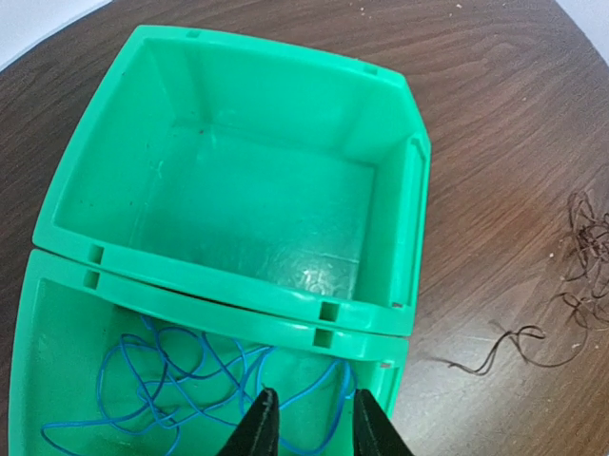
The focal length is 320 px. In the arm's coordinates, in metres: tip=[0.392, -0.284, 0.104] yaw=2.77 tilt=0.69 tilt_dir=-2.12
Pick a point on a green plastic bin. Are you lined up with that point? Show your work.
Green plastic bin: pixel (244, 171)
Going straight down, the gripper lands at: (292, 364)
Gap right in the image: about -0.034 m
Gap up in the image: about 0.118 m
Image right, in the arm's axes = (cos(yaw), sin(yaw)) = (cos(2.77), sin(2.77)) = (-0.932, 0.363)
Image up, in the arm's axes = (-sin(yaw), cos(yaw)) = (-0.363, -0.932)
Move = gap right * image right + gap up * image up = -0.034 * (-0.932, 0.363) + 0.118 * (-0.363, -0.932) = (-0.011, -0.122) m
New position = tip + move = (0.392, -0.284) + (-0.011, -0.122) = (0.381, -0.406) m
Distance to move = sqrt((-0.011)^2 + (-0.122)^2) = 0.122 m
Lined up (within 0.02 m)? 0.122 >= 0.02, so no
